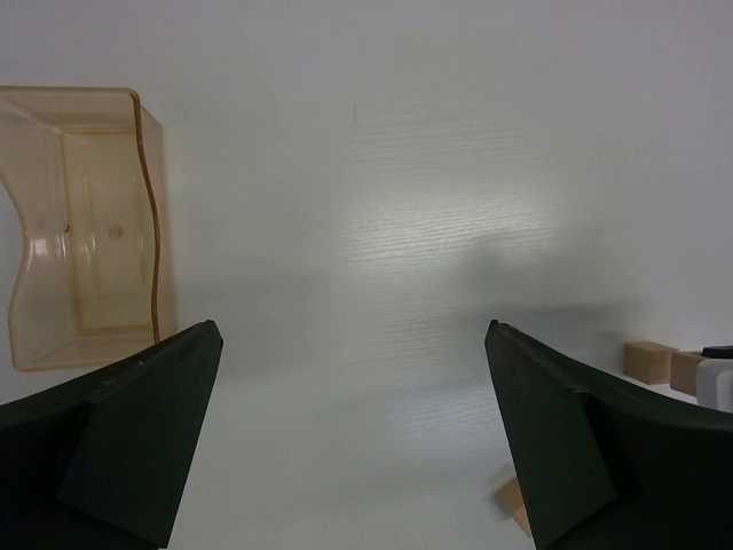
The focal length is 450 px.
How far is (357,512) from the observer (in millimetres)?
366

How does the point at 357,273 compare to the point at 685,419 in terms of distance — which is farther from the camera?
the point at 357,273

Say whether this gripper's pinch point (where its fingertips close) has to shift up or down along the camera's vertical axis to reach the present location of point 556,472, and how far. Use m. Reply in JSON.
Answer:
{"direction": "down", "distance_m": 0.023}

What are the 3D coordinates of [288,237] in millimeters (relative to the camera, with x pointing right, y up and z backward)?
(-62, 28, -335)

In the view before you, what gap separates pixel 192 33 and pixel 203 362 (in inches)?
10.70

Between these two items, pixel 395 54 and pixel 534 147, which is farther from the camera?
pixel 534 147

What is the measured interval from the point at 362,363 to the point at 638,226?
10.60 inches

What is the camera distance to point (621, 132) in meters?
0.379

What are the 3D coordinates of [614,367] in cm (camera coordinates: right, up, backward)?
(21.9, -8.2, -40.0)

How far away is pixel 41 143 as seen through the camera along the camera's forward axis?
283 millimetres

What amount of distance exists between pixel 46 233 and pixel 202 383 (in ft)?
0.750

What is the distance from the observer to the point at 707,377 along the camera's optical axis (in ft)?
0.686

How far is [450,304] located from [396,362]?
64 millimetres

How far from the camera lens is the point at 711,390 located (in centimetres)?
20.5

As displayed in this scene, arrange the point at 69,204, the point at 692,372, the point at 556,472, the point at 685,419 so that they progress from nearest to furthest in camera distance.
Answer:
the point at 685,419 → the point at 556,472 → the point at 69,204 → the point at 692,372

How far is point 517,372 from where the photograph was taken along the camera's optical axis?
118 millimetres

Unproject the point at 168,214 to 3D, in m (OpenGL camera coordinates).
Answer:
(-0.144, 0.043, -0.318)

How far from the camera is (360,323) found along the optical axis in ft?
1.154

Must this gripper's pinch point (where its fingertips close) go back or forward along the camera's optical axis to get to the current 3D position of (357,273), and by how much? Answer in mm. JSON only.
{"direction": "forward", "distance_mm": 198}

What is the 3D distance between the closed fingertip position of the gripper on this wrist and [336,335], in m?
0.203

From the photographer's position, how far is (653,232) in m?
0.395

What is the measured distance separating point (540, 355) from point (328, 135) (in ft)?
0.877

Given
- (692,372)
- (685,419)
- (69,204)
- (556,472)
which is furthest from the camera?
(692,372)

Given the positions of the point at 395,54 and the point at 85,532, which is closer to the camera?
the point at 85,532

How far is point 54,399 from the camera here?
3.31 inches

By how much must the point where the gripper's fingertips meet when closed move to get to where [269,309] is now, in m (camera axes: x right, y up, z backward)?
(-0.069, -0.007, -0.188)

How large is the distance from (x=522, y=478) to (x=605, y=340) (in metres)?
0.328
